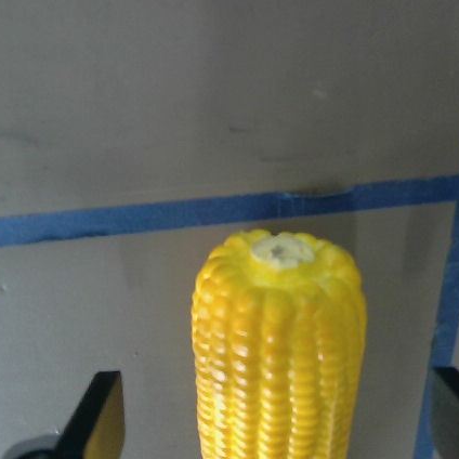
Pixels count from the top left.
**Question:** Is the corn at pixel <278, 312> higher or lower than the gripper's aim point in the wrist camera, and by what distance (cm)? Just the number. Use signs: + is down.
**Answer:** -3.3

